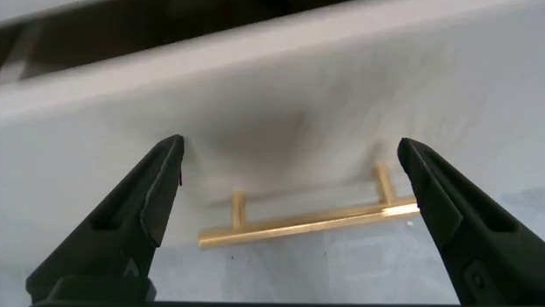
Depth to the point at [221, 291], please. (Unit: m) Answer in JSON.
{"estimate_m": 0.602}
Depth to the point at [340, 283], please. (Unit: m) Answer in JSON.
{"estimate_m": 0.550}
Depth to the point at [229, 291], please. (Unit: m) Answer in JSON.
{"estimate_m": 0.597}
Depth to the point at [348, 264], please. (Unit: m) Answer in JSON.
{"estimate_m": 0.563}
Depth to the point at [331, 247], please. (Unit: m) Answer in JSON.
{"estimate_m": 0.585}
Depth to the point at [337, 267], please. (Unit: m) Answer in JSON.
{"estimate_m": 0.565}
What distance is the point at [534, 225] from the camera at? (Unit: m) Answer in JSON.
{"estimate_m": 0.526}
